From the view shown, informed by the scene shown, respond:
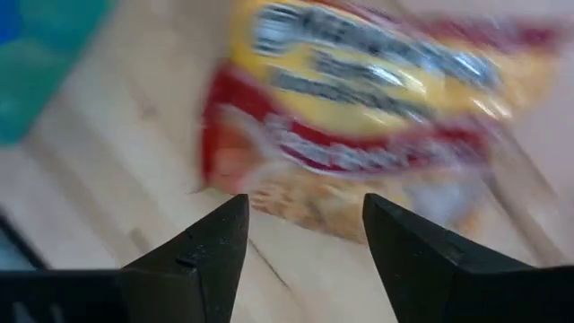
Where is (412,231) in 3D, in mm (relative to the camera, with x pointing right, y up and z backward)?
(35, -19, -80)

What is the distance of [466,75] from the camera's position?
0.133 m

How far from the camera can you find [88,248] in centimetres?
23.6

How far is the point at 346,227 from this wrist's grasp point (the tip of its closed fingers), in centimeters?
6.4

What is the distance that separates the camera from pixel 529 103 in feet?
0.426

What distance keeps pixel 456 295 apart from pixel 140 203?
0.203 meters

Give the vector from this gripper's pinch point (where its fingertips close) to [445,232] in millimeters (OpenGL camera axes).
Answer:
(32, 0, 32)

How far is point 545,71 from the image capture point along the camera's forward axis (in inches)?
4.94

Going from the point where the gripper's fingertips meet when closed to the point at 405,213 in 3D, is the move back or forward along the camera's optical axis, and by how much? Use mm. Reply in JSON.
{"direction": "back", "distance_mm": 20}

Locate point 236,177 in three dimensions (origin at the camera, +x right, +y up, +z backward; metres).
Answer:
(-0.028, -0.009, -0.168)

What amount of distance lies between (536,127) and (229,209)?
14.1cm

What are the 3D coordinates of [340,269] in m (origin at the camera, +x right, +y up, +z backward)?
(0.033, -0.065, -0.177)

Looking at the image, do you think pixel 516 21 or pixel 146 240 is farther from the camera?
pixel 146 240

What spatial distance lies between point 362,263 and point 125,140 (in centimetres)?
17.5

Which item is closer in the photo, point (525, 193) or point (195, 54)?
point (525, 193)

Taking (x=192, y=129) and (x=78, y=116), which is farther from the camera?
(x=78, y=116)

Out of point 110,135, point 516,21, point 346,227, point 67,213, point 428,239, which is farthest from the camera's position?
point 67,213

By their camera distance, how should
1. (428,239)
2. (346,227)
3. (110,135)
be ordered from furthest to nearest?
(110,135) → (346,227) → (428,239)

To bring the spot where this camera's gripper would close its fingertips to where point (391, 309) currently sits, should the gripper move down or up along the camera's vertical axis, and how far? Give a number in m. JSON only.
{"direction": "down", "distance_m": 0.070}

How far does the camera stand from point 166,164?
0.194 meters

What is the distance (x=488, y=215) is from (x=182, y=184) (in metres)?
0.178

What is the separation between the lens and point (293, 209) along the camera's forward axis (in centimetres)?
16.9

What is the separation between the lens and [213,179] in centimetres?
17.9

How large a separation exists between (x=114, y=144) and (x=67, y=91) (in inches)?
1.98

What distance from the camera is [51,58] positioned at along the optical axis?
7.80 inches

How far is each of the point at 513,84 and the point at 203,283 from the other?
0.494ft

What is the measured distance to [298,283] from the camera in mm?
188
